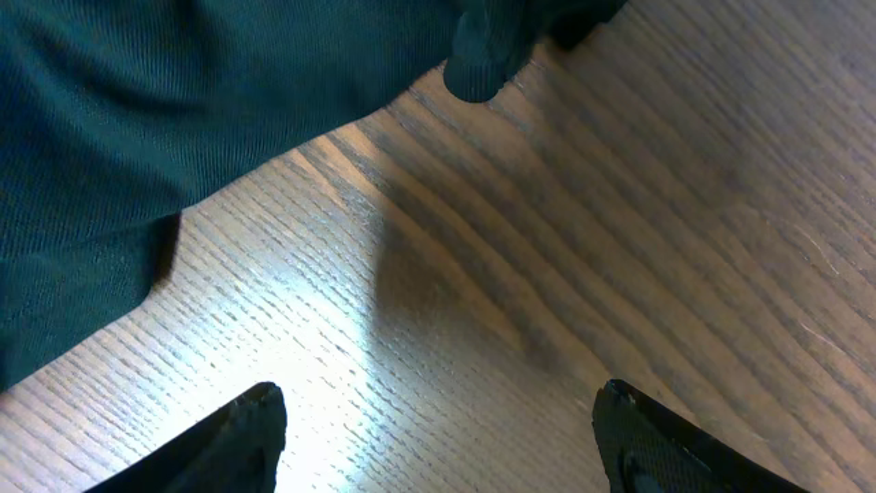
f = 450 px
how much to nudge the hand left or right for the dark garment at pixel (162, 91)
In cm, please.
left 7.5
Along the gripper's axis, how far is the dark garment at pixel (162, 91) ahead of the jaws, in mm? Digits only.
55
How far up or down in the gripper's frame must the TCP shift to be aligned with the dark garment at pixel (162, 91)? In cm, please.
up 5.8
